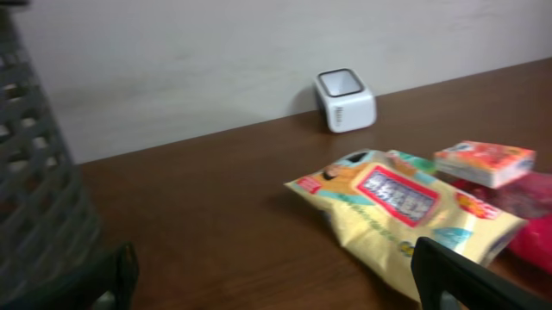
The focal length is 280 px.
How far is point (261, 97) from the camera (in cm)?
61.5
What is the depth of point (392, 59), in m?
0.631
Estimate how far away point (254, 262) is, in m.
0.306
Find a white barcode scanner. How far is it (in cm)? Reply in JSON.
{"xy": [346, 100], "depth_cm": 50.9}
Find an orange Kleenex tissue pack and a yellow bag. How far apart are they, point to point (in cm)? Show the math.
Orange Kleenex tissue pack: pixel (487, 164), depth ≈ 28.3 cm
Yellow bag: pixel (388, 203), depth ≈ 30.1 cm
Gap across the image ≈ 10.4 cm
Depth gap = 30.1 - 28.3 = 1.8 cm
Total distance = sqrt(gap across the image^2 + depth gap^2) = sqrt(10.4^2 + 1.8^2) = 10.6 cm
